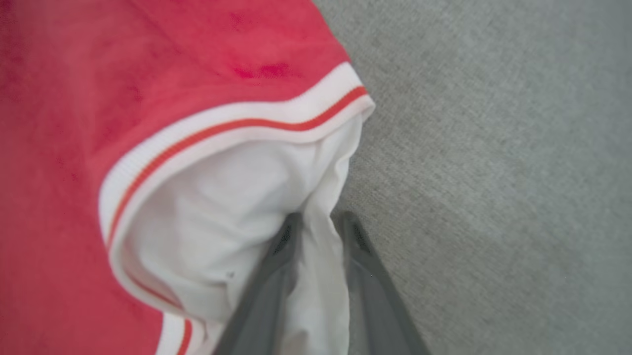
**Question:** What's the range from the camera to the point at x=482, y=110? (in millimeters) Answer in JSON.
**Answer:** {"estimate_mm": 112}

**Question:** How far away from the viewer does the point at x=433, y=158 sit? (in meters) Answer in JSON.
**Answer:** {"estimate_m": 0.11}

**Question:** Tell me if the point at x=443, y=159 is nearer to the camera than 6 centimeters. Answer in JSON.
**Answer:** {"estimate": false}

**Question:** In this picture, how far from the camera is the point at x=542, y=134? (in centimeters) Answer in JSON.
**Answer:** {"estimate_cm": 12}

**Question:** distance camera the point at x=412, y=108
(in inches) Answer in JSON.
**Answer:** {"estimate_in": 4}

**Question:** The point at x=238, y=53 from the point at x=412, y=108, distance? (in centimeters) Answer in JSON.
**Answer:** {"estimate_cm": 8}

